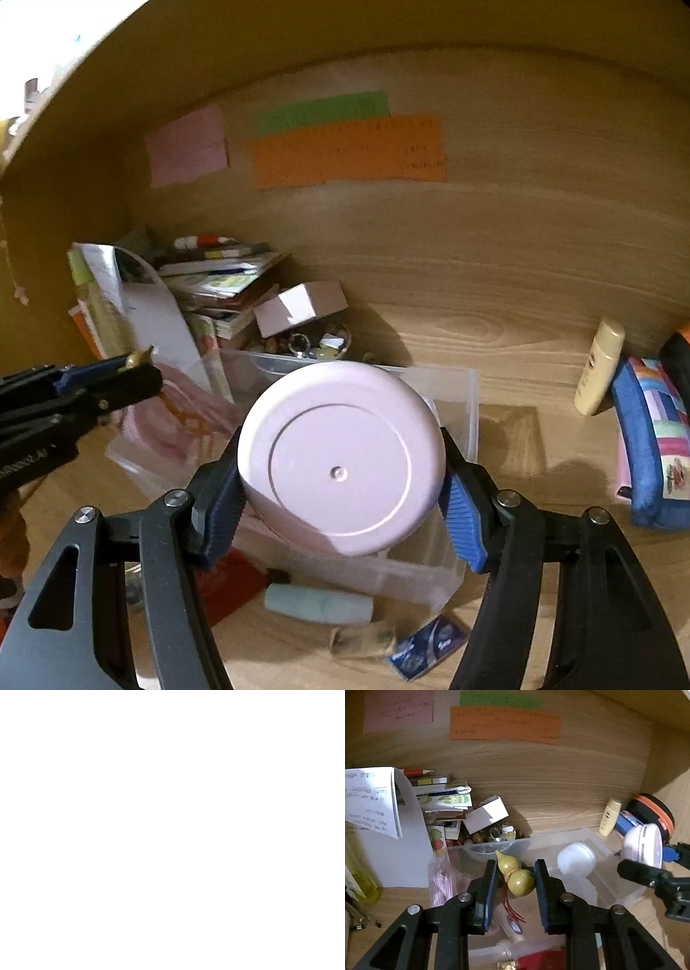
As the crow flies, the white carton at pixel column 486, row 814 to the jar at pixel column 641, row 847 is 22 centimeters.
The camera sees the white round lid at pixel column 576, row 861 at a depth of 27 centimeters.
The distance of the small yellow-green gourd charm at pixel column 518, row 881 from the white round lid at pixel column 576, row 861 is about 19 centimeters.
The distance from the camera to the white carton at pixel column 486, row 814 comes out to 27 centimeters.
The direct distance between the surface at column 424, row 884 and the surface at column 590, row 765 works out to 42 centimeters.
